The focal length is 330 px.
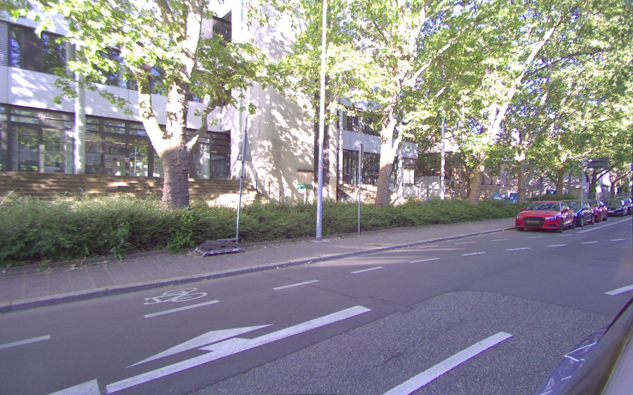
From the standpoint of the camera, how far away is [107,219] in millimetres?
7024

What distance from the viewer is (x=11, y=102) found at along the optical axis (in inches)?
609

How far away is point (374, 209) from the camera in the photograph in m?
13.5

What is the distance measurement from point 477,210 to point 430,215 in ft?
15.6

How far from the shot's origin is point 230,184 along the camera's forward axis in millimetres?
17583

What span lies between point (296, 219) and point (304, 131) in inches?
425

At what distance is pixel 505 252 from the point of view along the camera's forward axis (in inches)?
347

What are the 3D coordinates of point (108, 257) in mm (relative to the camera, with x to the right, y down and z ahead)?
(-4318, 1301, 6926)

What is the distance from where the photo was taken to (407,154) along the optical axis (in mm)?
36003

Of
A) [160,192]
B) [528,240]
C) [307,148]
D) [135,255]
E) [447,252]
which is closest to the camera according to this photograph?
[135,255]

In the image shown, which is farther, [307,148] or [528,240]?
[307,148]

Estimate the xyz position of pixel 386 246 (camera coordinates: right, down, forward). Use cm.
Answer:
(222, 153, 985)

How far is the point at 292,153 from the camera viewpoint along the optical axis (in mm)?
19947

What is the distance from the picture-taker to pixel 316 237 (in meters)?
10.6

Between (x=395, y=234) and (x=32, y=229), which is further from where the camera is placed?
(x=395, y=234)

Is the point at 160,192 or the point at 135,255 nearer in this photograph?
the point at 135,255

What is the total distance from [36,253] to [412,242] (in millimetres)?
9716

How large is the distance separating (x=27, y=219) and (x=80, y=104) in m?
9.82

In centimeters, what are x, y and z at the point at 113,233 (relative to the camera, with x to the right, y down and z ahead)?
(-427, 83, 702)

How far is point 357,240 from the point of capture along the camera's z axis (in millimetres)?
10579

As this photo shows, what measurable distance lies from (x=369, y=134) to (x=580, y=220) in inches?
714

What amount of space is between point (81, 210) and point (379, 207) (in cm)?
1037

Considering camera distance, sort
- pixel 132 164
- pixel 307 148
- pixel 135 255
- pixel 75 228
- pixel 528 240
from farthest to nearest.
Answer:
pixel 132 164
pixel 307 148
pixel 528 240
pixel 135 255
pixel 75 228
